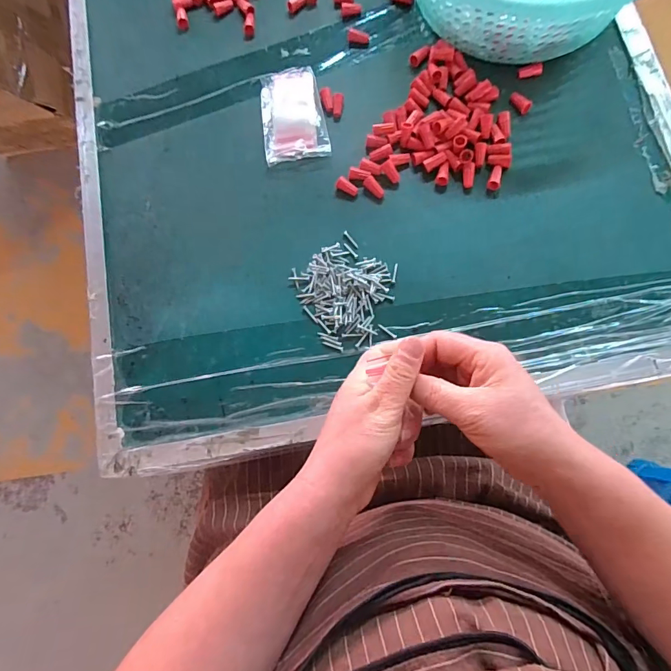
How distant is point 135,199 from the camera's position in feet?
1.513

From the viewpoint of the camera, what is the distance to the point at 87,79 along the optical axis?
1.626 feet

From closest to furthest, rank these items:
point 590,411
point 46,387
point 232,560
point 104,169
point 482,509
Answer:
point 232,560, point 482,509, point 104,169, point 590,411, point 46,387

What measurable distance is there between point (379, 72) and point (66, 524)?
4.299ft

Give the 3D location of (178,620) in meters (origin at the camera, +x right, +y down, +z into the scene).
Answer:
(-0.094, 0.171, 0.259)

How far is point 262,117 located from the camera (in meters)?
0.454

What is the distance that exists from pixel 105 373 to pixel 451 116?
425mm

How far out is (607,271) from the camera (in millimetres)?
396

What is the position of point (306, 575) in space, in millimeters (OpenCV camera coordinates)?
(-19, 156, 281)

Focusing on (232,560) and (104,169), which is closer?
(232,560)

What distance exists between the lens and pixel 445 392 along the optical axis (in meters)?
0.286

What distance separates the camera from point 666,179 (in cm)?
40.9

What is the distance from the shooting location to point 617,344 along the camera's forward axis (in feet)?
1.255

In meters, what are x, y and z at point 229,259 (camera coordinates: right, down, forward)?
(-0.106, -0.076, 0.432)

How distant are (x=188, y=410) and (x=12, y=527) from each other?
116.1cm

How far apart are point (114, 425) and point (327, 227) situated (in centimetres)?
28.0

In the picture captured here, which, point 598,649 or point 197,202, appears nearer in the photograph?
point 598,649

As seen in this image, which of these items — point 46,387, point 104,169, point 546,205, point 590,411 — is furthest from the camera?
point 46,387

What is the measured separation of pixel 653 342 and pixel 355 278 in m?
0.269

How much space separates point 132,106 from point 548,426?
0.527 m

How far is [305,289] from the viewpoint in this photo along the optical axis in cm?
41.5

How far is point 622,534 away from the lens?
0.261 meters
